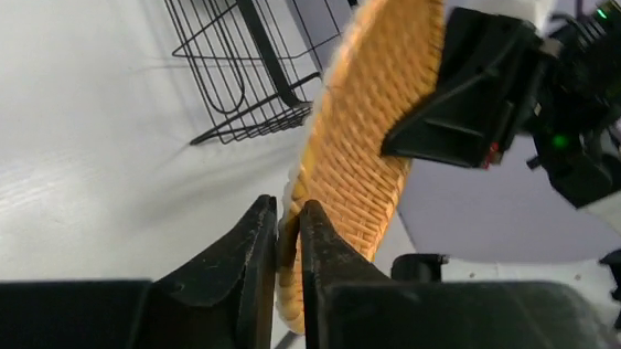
Prompt: Compute the distance between the fingertips and the woven plate at pixel 384,69. Round it.
Response: 11 centimeters.

